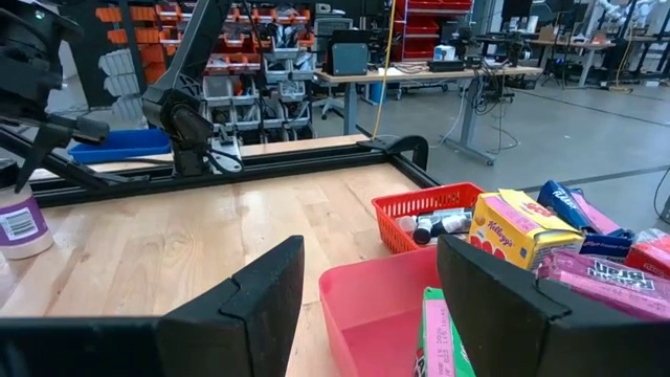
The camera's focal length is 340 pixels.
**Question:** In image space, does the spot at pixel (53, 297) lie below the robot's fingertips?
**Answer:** Yes.

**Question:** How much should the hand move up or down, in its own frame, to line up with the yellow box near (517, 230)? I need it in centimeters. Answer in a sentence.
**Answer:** In gripper coordinates, the vertical correction needed to align with the yellow box near (517, 230) is 5.8 centimeters down.

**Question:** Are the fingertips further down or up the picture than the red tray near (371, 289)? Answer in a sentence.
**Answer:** In the picture, the fingertips appear further up.

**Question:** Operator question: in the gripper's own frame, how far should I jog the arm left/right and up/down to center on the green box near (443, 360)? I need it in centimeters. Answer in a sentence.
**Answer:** Aligning the claw with the green box near (443, 360) in the tool frame takes 3.7 centimeters right and 6.9 centimeters down.

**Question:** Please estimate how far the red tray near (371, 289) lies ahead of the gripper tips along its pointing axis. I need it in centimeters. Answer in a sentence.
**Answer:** The remaining forward travel before the fingers are even with the red tray near (371, 289) is 15.7 centimeters.

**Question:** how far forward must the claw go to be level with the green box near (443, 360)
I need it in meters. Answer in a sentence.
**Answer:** The forward offset of the green box near (443, 360) from the gripper's fingertips along the tool axis is 0.019 meters.

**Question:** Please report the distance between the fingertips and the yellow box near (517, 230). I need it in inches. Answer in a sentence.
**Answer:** The Euclidean distance from the gripper fingertips to the yellow box near (517, 230) is 7.2 inches.

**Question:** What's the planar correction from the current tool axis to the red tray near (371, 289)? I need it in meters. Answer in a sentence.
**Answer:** To center the red tray near (371, 289) on the tool axis, the gripper moves 0.020 meters right and 0.134 meters down.

